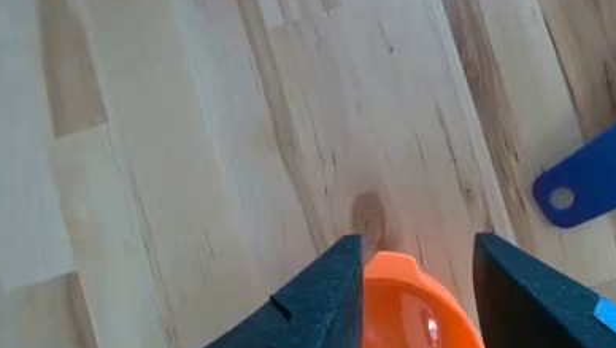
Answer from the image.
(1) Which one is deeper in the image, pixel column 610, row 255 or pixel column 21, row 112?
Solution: pixel column 21, row 112
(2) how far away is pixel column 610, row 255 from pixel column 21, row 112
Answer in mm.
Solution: 311mm
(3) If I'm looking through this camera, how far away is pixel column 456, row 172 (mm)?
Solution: 244mm
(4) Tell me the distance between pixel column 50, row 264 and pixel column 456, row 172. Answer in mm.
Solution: 217mm
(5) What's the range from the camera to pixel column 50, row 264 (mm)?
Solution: 290mm
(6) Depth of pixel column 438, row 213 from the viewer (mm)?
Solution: 246mm
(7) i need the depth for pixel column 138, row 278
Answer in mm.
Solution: 279mm
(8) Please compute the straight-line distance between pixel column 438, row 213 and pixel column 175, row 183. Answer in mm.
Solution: 135mm
